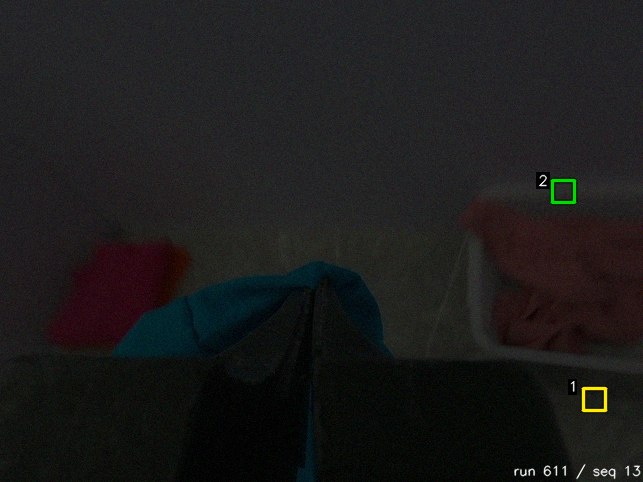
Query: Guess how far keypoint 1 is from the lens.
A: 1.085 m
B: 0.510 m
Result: B
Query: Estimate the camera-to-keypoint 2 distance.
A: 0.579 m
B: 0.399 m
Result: A
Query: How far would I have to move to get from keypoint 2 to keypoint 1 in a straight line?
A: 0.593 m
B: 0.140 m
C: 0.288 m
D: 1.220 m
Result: C
